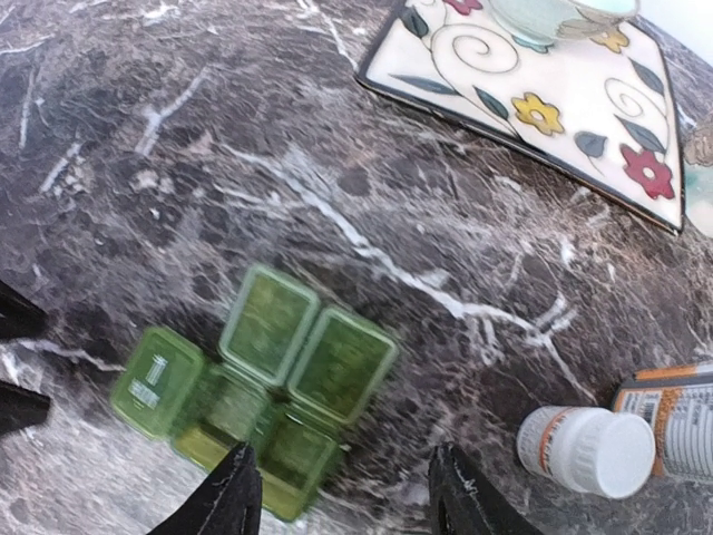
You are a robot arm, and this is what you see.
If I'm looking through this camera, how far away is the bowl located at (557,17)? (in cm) 15.6 centimetres.
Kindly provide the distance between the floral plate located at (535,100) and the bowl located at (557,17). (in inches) 2.1 inches.
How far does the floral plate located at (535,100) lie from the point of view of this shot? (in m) 0.191 metres.
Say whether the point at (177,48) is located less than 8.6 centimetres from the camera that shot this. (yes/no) No.
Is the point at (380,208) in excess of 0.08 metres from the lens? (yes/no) Yes.
